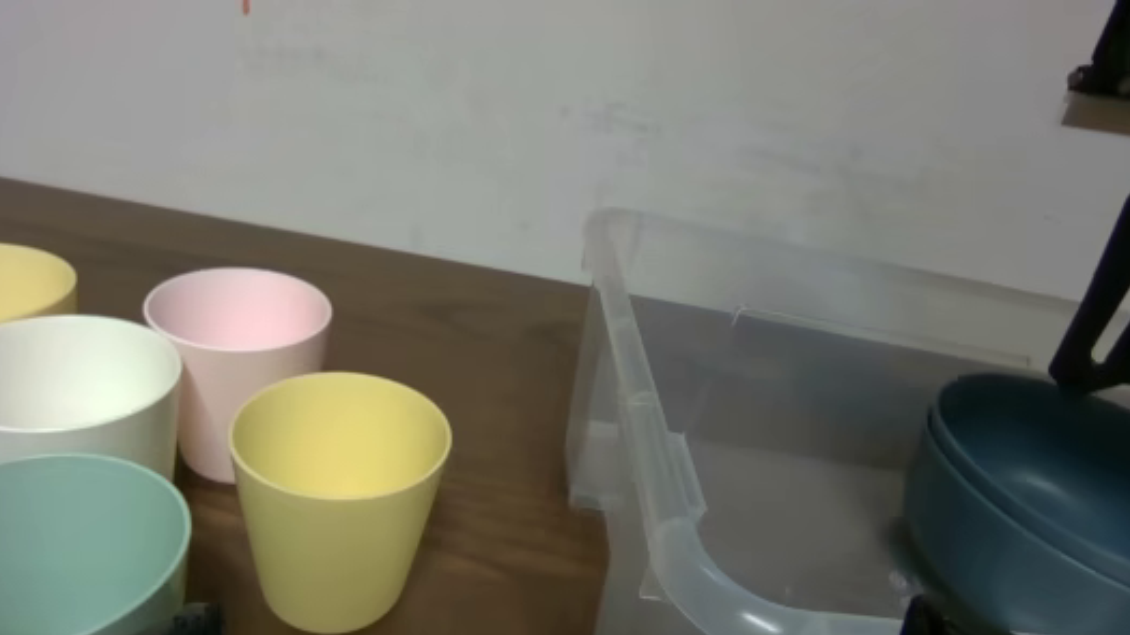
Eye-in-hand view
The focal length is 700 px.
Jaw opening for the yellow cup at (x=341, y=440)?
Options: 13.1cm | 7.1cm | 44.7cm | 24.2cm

7.1cm

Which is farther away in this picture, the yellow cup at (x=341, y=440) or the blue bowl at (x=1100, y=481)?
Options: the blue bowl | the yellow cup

the blue bowl

